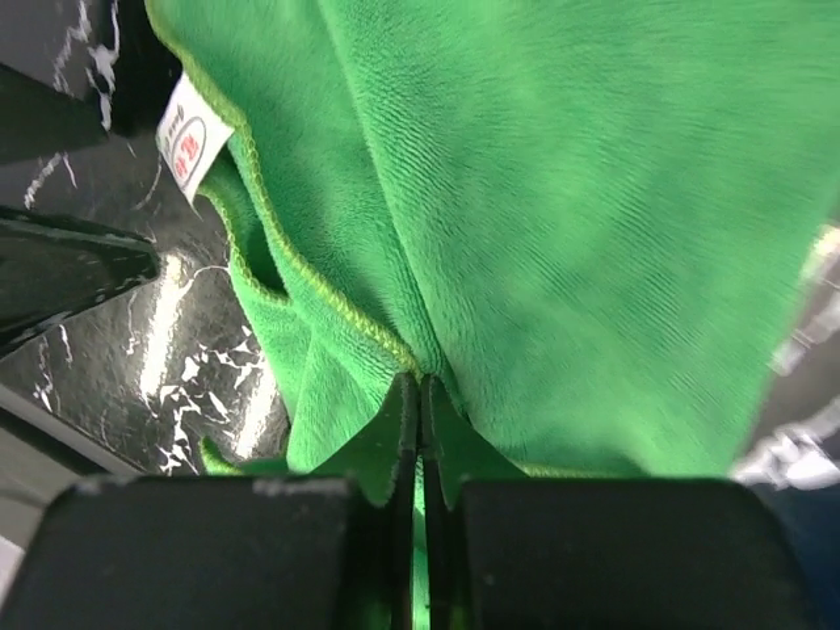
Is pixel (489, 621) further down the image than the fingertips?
yes
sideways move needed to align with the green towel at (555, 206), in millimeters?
37 mm right
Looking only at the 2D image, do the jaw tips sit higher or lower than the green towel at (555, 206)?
lower
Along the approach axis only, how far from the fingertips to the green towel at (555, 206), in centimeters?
3.1 cm
